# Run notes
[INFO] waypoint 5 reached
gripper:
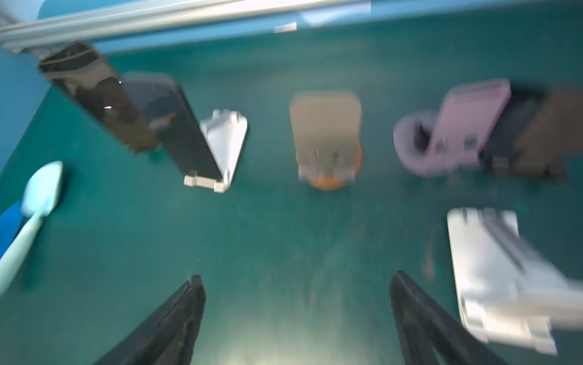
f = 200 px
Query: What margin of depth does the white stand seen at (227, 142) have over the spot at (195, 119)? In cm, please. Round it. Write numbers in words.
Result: ten centimetres
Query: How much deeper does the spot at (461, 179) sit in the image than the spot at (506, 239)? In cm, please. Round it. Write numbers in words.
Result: six centimetres
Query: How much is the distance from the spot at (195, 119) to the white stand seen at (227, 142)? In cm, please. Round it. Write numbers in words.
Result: ten centimetres
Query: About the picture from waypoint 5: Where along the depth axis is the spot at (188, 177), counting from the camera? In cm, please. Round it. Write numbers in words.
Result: thirty centimetres
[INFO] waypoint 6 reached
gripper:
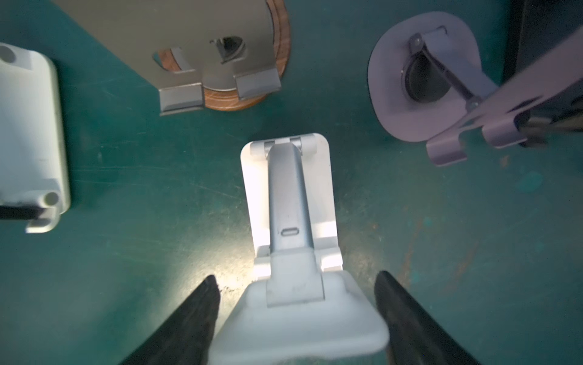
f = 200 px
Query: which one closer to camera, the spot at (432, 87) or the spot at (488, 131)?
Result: the spot at (488, 131)
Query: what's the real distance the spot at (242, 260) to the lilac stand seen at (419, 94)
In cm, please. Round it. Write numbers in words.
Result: eighteen centimetres
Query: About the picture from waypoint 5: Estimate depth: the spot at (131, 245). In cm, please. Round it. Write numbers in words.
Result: thirty-one centimetres
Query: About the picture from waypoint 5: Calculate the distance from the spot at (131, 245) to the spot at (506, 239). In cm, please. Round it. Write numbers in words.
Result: forty-seven centimetres
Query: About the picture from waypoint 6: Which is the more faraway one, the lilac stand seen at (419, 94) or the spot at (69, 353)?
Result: the spot at (69, 353)
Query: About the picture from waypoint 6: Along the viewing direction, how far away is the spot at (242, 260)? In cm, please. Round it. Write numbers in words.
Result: seventeen centimetres
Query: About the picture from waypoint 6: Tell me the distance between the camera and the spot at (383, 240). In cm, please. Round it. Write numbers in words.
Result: seventeen centimetres
